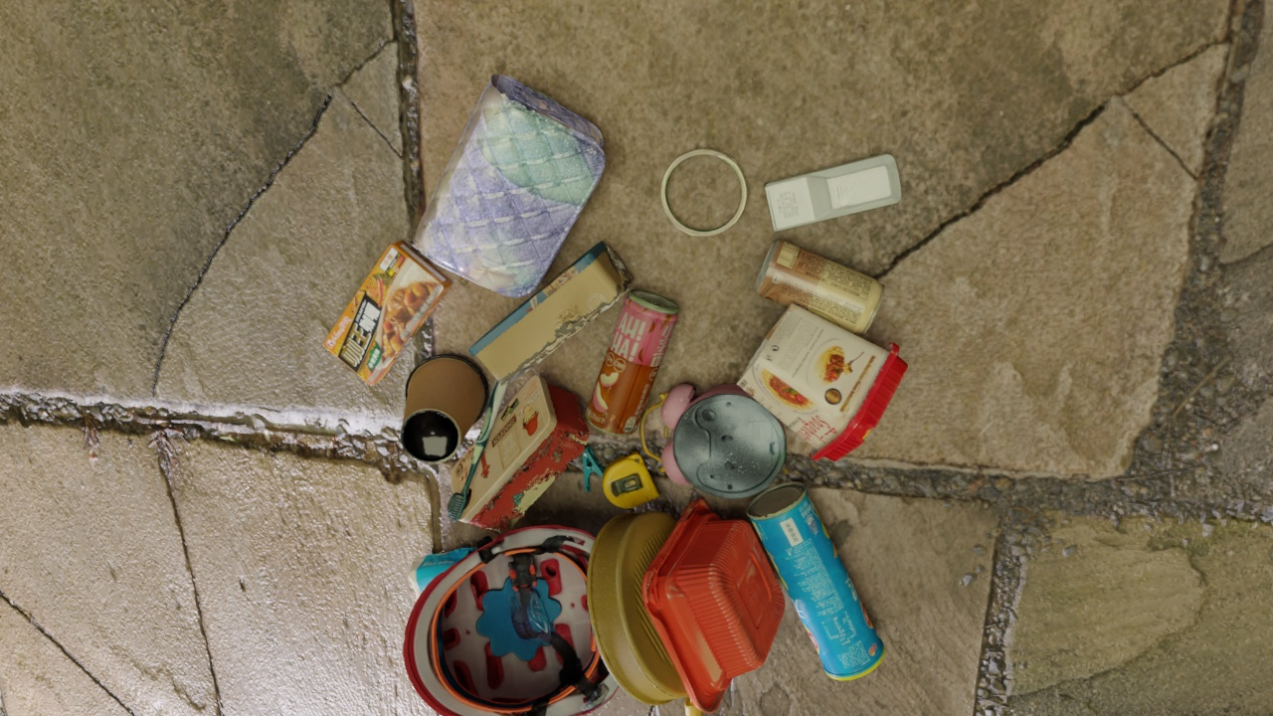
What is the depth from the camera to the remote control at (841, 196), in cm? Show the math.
Edge pixels: (768, 207), (900, 177)
Real size across the line of sight ≈ 13.0 cm
Apparent size = sqrt((900 - 768)^2 + (207 - 177)^2) = 135 px
Focal length ≈ 910 px
Distance = focal length * real size / apparent size = 910 * 13.0 / 135 = 87.6 cm
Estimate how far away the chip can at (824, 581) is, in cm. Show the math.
Edge pixels: (769, 488), (863, 676)
Real size across the line of sight ≈ 22.6 cm
Apparent size = sqrt((863 - 769)^2 + (676 - 488)^2) = 210 px
Distance = focal length * real size / apparent size = 910 * 22.6 / 210 = 97.9 cm
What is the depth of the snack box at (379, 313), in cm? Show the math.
Edge pixels: (424, 257), (347, 365)
Real size across the line of sight ≈ 14.6 cm
Apparent size = sqrt((424 - 347)^2 + (365 - 257)^2) = 133 px
Distance = focal length * real size / apparent size = 910 * 14.6 / 133 = 99.9 cm
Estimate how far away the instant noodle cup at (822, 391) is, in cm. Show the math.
Edge pixels: (759, 345), (880, 419)
Real size across the line of sight ≈ 13.7 cm
Apparent size = sqrt((880 - 759)^2 + (419 - 345)^2) = 142 px
Distance = focal length * real size / apparent size = 910 * 13.7 / 142 = 87.8 cm
